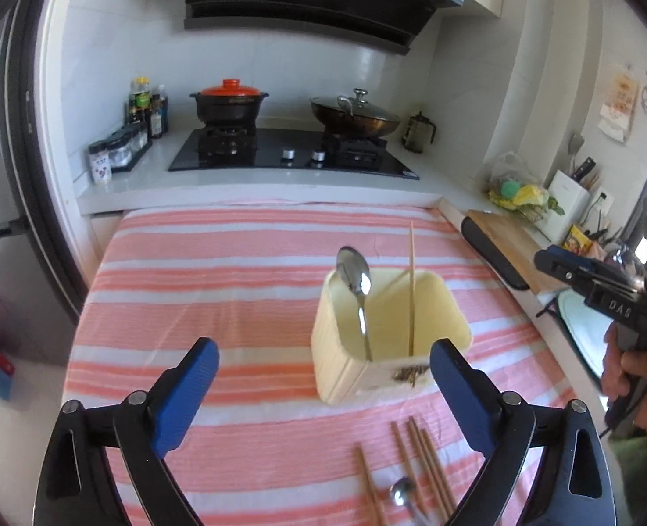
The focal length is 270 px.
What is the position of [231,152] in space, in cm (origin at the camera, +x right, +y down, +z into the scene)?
(-26.8, -32.3, 71.7)

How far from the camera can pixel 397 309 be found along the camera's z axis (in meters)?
0.352

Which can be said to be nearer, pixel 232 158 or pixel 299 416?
pixel 299 416

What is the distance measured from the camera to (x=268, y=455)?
0.246m

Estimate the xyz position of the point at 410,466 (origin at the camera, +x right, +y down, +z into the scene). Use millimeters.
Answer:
(107, 250, 251)

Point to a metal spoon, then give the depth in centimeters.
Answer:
[357,282], 31.4 centimeters

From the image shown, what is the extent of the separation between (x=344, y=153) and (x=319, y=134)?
0.769 feet

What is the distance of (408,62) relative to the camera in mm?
948

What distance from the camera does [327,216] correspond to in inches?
25.22

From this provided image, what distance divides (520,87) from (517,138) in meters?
0.213

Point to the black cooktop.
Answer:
(294, 155)

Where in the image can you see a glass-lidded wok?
(355,115)

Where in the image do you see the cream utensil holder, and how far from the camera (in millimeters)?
(347,361), 235 millimeters

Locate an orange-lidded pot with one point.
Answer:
(231, 105)

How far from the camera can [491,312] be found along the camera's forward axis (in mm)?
484

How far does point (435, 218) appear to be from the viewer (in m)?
0.749

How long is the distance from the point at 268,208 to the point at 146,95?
689 millimetres

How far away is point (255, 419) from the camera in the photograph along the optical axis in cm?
27.6

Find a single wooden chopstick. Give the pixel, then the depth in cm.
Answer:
[411,291], 34.6 cm

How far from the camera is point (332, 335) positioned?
263 millimetres

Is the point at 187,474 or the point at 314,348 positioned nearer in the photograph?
the point at 187,474

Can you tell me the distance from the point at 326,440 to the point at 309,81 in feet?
3.847

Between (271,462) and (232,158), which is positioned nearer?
(271,462)
